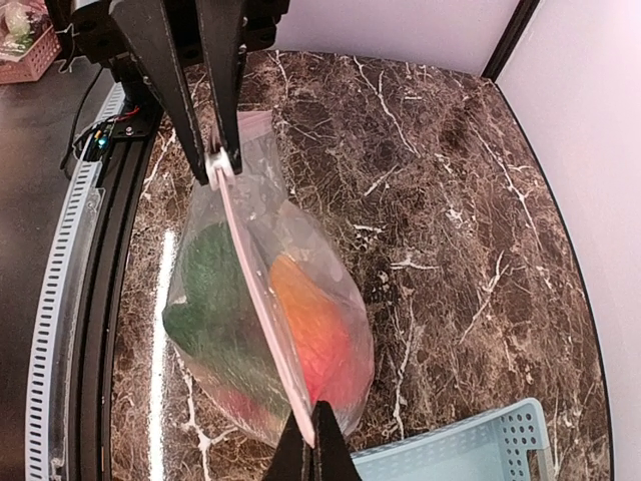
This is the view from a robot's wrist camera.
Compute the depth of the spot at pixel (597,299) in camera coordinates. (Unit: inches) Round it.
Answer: Seen from the camera, the spot at pixel (597,299) lies at a depth of 18 in.
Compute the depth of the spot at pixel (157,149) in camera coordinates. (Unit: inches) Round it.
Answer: Seen from the camera, the spot at pixel (157,149) lies at a depth of 19 in.
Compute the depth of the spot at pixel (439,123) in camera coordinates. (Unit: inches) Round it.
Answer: Seen from the camera, the spot at pixel (439,123) lies at a depth of 23 in.
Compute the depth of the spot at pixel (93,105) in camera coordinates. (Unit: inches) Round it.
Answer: Seen from the camera, the spot at pixel (93,105) lies at a depth of 20 in.
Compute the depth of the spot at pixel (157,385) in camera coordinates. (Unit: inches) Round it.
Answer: Seen from the camera, the spot at pixel (157,385) lies at a depth of 13 in.
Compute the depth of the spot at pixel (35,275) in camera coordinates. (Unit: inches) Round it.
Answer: Seen from the camera, the spot at pixel (35,275) lies at a depth of 14 in.
